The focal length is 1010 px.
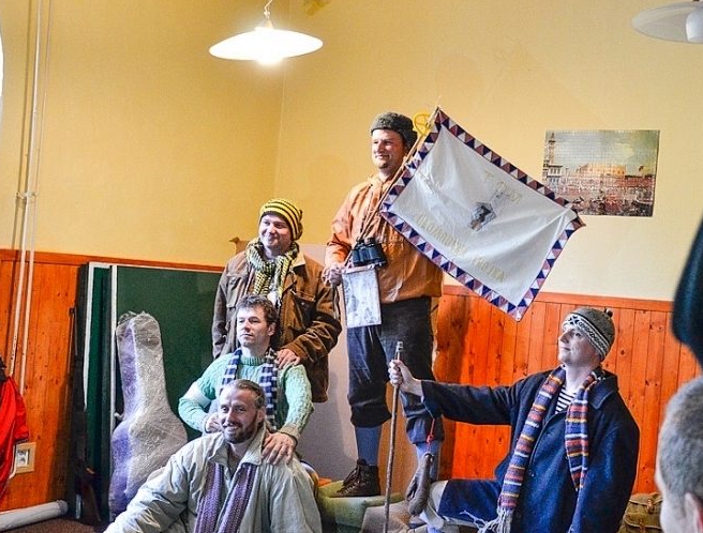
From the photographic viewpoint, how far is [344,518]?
274 centimetres

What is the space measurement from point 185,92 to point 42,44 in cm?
45

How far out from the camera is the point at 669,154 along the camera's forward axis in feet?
8.07

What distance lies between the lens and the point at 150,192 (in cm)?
323

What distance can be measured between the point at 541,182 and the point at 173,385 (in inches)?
53.4

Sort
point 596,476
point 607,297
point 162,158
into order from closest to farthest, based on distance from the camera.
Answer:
point 596,476 < point 607,297 < point 162,158

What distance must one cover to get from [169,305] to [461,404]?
1.24 metres

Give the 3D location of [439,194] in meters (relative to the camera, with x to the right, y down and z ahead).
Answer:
(0.23, -0.19, 2.65)

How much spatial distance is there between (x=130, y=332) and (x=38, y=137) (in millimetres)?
687

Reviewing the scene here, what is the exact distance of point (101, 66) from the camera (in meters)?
3.16

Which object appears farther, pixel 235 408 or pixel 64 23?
pixel 64 23

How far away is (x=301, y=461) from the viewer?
2.81 meters

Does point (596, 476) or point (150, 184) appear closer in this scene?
point (596, 476)

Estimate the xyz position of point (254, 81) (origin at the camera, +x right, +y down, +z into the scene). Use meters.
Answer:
(-0.29, -0.56, 3.07)

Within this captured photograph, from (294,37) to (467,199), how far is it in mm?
730

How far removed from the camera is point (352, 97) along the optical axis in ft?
9.79

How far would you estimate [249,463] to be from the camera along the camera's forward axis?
2573 millimetres

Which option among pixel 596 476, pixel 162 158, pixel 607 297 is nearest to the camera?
pixel 596 476

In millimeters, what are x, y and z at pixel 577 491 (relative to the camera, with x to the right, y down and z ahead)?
(518, 518, 2297)

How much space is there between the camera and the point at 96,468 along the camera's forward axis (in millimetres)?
3259

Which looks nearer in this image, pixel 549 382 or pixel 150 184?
pixel 549 382

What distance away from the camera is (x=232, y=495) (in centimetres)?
256

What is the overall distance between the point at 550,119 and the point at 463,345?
0.71 metres
